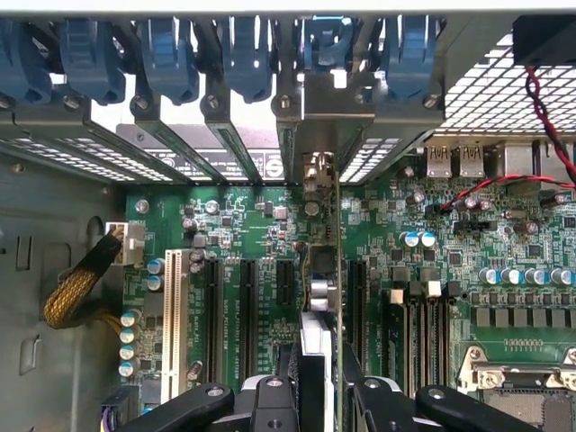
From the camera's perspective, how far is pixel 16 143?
4.72 inches

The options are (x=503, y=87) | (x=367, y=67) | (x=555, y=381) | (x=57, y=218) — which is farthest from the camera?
(x=555, y=381)

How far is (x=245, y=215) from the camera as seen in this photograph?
0.689ft

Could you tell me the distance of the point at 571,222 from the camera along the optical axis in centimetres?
20.4

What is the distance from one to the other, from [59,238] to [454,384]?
222 millimetres

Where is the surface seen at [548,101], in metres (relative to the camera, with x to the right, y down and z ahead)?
(0.099, -0.045, 0.133)

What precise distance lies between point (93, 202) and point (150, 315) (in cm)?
7.1

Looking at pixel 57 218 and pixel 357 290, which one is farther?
pixel 357 290

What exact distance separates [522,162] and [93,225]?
22.9 cm

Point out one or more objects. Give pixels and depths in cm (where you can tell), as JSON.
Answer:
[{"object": "gpu", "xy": [317, 293]}, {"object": "motherboard", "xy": [504, 243], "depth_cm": 20.5}]

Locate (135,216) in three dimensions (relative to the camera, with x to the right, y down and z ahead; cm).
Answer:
(-9.1, -0.2, 21.1)

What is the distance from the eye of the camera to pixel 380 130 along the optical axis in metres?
0.106

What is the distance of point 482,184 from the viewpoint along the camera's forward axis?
0.168 meters

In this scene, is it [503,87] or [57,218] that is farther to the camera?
[57,218]

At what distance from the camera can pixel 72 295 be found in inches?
5.54

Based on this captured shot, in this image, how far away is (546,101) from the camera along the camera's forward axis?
13.3 cm

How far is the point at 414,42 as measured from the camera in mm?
84

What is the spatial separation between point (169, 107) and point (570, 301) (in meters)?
0.234
